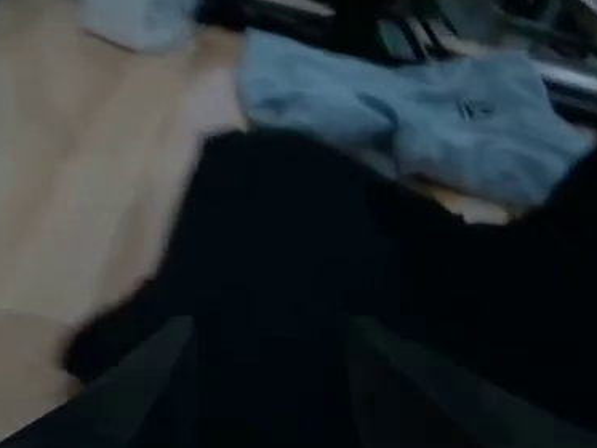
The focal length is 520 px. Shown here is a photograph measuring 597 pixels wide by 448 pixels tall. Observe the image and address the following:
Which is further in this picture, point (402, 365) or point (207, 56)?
point (207, 56)

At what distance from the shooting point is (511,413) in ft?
0.227

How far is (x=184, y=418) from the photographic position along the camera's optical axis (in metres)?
0.088

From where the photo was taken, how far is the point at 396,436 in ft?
0.278

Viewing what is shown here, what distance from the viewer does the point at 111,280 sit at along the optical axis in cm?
25.9

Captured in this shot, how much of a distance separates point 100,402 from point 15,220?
24.3 centimetres

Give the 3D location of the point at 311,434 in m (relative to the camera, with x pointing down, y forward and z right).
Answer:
(0.086, 0.212, 0.005)

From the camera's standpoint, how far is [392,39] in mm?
595

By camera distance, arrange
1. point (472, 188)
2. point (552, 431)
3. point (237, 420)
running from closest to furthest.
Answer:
point (552, 431) < point (237, 420) < point (472, 188)

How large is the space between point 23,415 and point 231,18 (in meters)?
0.468

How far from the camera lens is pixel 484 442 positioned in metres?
0.063

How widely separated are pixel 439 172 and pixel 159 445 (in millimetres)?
386

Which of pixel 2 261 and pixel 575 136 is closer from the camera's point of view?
pixel 2 261

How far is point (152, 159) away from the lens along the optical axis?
348 mm

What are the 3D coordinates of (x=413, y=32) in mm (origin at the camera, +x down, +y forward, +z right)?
(-216, 622, 127)

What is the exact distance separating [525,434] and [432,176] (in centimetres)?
37.8

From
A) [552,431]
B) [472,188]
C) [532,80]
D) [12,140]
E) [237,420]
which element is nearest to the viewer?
[552,431]

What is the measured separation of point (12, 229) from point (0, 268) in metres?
0.028

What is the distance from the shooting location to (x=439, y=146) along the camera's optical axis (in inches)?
16.75

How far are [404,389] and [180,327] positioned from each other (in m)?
0.041

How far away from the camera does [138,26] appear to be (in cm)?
44.2

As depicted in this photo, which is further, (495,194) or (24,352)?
(495,194)

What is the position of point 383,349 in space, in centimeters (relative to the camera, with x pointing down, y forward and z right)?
(2.1, 9.1, 1.4)
